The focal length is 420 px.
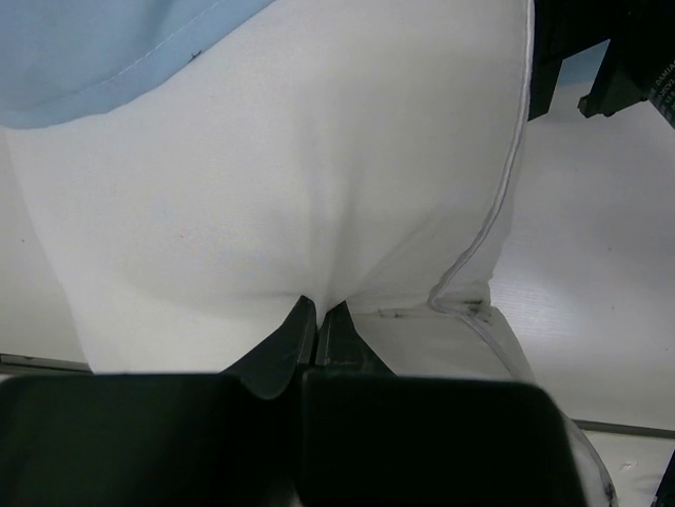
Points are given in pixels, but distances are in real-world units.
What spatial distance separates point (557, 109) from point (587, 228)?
0.116 m

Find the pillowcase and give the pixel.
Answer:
[84, 53]

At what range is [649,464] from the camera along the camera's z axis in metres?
0.464

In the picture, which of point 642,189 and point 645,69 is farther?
point 642,189

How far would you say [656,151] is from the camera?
1.204 feet

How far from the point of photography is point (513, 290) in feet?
1.354

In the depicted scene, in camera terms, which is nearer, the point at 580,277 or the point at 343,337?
the point at 343,337

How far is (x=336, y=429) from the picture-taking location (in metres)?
0.032

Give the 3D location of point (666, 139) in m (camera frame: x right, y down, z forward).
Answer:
(0.291, -0.104, 0.364)

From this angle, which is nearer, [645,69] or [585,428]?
[645,69]

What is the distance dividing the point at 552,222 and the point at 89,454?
0.425 metres

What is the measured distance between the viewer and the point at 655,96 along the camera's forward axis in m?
0.193

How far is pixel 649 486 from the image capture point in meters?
0.472

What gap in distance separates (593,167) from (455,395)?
0.417 meters

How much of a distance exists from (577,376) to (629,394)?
62 mm

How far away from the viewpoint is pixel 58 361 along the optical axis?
468mm

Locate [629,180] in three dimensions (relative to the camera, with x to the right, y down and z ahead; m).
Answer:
(0.267, -0.071, 0.375)

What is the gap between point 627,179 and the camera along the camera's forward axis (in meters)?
0.375
